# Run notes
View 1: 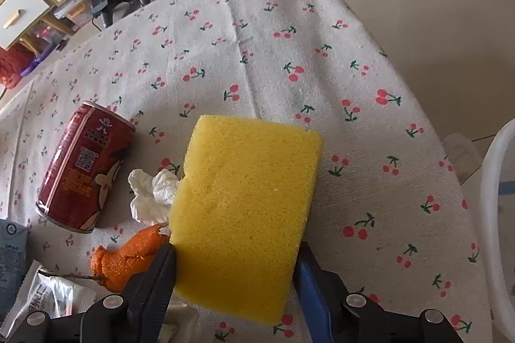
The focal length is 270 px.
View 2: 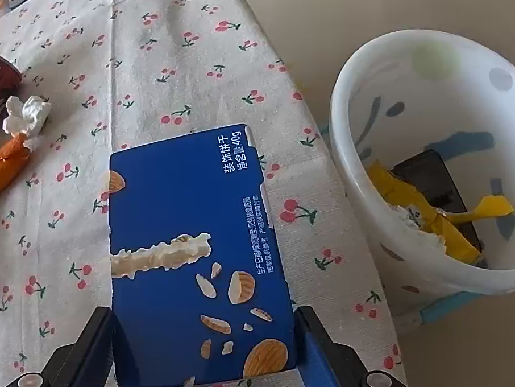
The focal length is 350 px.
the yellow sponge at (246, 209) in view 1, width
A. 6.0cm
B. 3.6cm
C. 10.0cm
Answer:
A
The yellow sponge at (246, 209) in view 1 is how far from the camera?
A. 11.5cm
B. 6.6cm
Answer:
A
